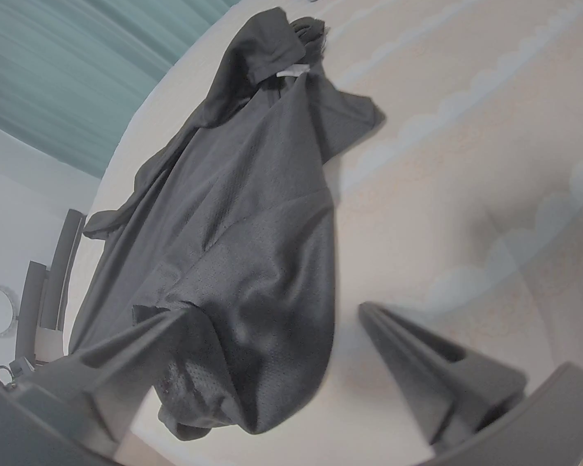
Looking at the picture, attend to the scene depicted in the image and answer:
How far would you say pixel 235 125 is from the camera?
0.187m

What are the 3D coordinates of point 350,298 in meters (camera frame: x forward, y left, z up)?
(0.097, -0.028, -0.030)

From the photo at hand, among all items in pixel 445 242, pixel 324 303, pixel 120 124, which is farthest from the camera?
pixel 120 124

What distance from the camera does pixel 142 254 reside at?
0.223m

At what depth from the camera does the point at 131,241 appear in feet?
0.824

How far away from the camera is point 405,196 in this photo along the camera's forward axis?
9.5cm

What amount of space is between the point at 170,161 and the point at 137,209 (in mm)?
84

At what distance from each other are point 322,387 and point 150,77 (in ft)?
6.104

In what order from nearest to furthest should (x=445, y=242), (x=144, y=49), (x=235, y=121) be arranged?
1. (x=445, y=242)
2. (x=235, y=121)
3. (x=144, y=49)

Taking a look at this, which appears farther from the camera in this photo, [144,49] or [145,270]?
[144,49]

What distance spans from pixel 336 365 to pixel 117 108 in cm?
209.0

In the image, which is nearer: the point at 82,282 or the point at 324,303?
the point at 324,303

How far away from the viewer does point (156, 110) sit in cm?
52.8

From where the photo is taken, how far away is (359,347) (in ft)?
0.290

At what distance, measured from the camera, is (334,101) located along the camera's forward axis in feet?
0.382

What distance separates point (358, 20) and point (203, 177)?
0.734ft

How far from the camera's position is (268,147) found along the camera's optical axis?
0.124 m

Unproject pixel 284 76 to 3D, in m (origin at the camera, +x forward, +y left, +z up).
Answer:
(0.159, 0.003, 0.139)

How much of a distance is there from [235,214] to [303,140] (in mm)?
63

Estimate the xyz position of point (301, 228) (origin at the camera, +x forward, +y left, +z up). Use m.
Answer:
(0.109, -0.005, 0.002)

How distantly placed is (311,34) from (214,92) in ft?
0.377

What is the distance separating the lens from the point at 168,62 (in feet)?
3.382

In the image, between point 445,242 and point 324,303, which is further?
point 324,303
